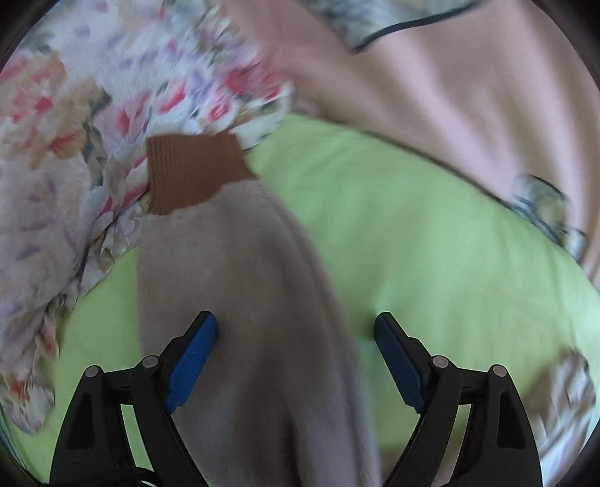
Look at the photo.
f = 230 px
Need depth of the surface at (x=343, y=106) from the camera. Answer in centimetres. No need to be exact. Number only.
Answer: 18
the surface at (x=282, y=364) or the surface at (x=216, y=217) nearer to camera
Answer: surface at (x=282, y=364)
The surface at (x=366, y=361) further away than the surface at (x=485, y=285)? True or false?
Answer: false
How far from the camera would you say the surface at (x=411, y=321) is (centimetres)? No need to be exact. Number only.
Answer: 13
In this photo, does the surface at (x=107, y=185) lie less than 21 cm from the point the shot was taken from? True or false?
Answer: true
